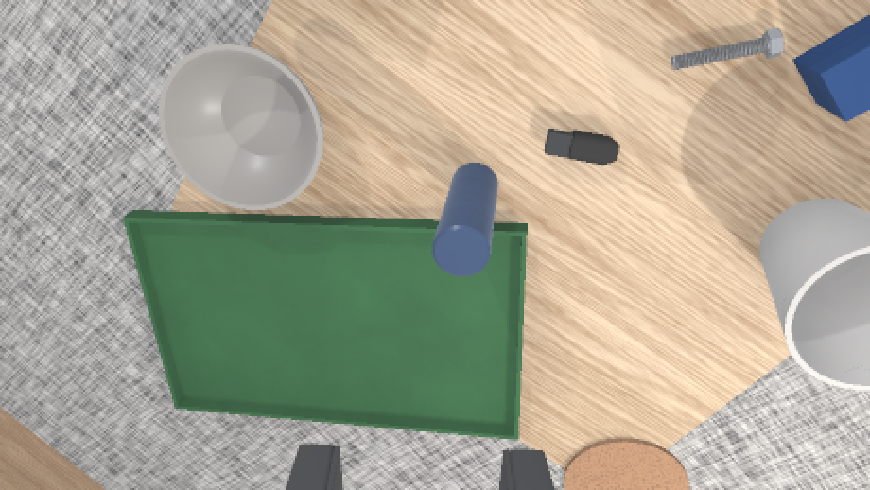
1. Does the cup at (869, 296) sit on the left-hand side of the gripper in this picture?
No.
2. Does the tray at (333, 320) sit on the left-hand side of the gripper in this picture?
Yes.
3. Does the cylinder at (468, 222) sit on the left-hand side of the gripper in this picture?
No.
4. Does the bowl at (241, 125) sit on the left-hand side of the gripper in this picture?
Yes.
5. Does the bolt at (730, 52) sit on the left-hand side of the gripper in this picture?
No.
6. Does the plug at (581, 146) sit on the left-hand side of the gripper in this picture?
No.
